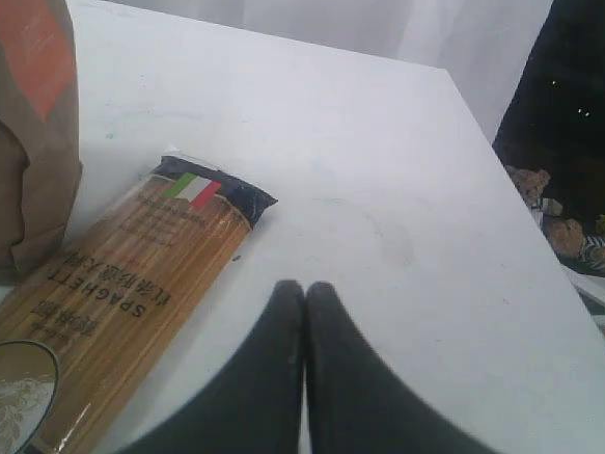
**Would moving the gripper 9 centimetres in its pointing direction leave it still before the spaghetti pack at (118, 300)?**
yes

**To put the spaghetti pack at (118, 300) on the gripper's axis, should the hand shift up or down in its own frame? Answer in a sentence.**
Move down.

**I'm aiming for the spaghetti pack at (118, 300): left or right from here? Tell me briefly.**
Left, as far as I can tell.

